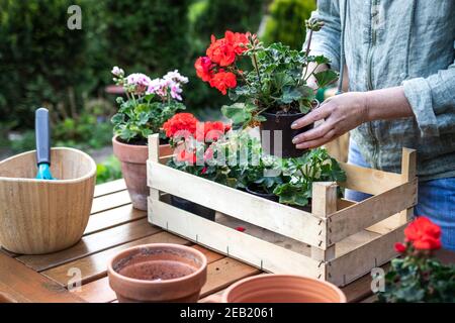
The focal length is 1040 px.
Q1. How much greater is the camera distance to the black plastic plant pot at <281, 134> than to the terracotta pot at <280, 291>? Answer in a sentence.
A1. The distance from the camera to the black plastic plant pot at <281, 134> exceeds that to the terracotta pot at <280, 291> by 0.35 meters.

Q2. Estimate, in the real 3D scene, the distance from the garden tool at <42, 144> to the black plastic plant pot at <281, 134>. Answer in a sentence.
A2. The vector from the garden tool at <42, 144> to the black plastic plant pot at <281, 134> has a length of 0.53 meters.

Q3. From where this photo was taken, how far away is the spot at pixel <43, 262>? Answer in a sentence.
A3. In camera coordinates, the spot at pixel <43, 262> has a depth of 2.06 meters.

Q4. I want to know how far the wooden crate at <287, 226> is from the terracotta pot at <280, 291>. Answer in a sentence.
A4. Between the wooden crate at <287, 226> and the terracotta pot at <280, 291>, the distance is 0.31 meters.

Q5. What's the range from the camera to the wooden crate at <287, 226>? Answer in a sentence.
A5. Measured from the camera, the wooden crate at <287, 226> is 1.93 meters away.

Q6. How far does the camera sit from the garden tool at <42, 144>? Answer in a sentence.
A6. The camera depth at the garden tool at <42, 144> is 2.19 meters.

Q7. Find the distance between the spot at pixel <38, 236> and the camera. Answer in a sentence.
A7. The estimated depth of the spot at pixel <38, 236> from the camera is 2.07 meters.

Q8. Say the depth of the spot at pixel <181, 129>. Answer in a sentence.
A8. The distance between the lens and the spot at pixel <181, 129> is 2.19 meters.

